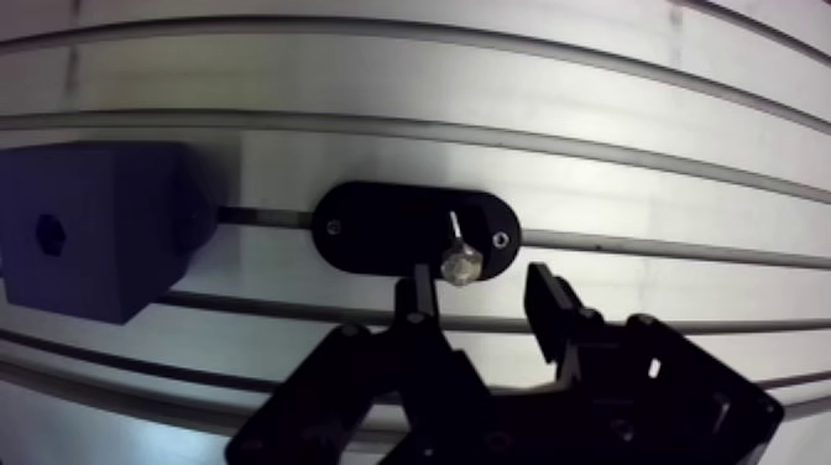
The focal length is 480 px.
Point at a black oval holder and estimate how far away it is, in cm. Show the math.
Position in the image: (383, 228)
Edge pixels: (311, 223), (520, 239)
Span in the image = sqrt((520 - 311)**2 + (239 - 223)**2) = 210 px
Actual span ~ 10.3 cm
Depth = focal length * actual span / span in the image = 480 * 10.3 / 210 = 23.5 cm
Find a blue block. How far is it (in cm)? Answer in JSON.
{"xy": [104, 228], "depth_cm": 16.6}
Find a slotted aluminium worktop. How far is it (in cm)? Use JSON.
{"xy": [644, 150], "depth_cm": 23.3}
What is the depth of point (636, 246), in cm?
25.2
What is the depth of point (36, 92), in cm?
21.7
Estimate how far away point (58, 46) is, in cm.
21.2
